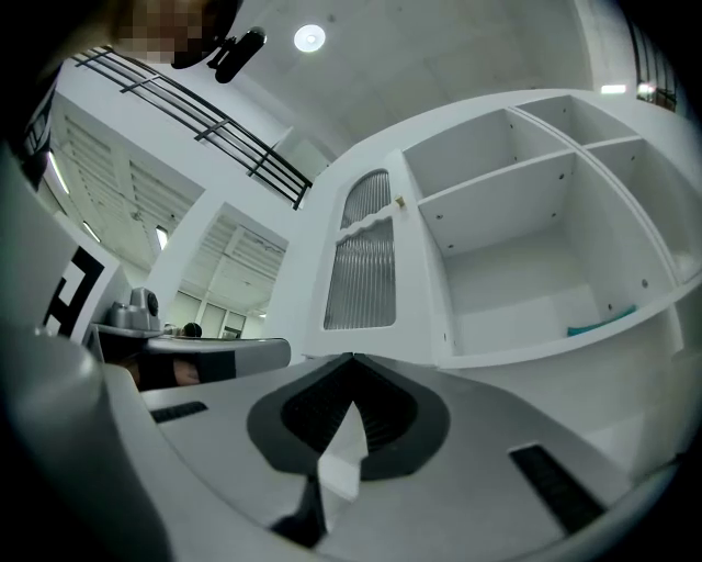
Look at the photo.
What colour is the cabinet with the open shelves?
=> White
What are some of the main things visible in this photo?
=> Cabinet, open shelves, railing, ceiling light, gripper
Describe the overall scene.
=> A wide fisheye view looks up at a white cabinet with open compartments and a door with ribbed panels. A dark railing runs along an upper level on the left, and a round light shines in the ceiling. Parts of a grey and black device fill the bottom of the view.
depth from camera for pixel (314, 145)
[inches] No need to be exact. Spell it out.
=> One hundred twenty-one inches.
